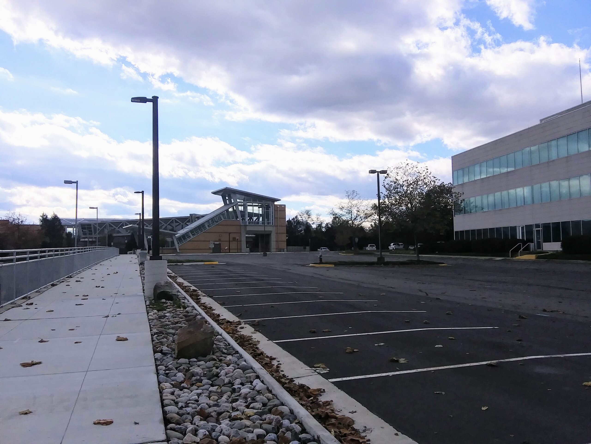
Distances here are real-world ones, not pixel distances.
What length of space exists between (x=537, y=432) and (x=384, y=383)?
1.86m

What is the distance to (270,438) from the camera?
13.6 feet

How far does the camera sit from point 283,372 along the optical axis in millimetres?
6281

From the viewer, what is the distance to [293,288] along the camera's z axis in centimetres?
1711

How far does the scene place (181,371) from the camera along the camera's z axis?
6258mm

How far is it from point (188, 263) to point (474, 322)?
114ft

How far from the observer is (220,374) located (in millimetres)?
6016

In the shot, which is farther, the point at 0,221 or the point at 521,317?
the point at 0,221

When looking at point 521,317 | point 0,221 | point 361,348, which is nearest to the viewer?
point 361,348

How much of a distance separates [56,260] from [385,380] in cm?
1588

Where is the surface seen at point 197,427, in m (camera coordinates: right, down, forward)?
(-0.90, 1.89, 4.41)

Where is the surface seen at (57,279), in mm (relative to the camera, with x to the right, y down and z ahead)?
(-9310, 2263, 18750)

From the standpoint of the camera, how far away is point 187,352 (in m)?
6.75

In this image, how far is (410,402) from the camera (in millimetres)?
5164

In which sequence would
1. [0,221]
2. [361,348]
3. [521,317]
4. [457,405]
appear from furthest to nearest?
[0,221], [521,317], [361,348], [457,405]

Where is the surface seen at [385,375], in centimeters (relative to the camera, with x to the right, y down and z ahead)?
(115, 196, 614)

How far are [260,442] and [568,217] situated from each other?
44.4 m

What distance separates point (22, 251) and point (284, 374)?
1147cm

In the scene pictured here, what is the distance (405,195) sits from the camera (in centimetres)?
3653

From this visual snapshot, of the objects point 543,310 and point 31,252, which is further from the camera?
point 31,252

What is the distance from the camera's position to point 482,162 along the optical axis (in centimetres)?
5391

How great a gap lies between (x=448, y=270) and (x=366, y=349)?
22.8 m

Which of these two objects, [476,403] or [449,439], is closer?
[449,439]
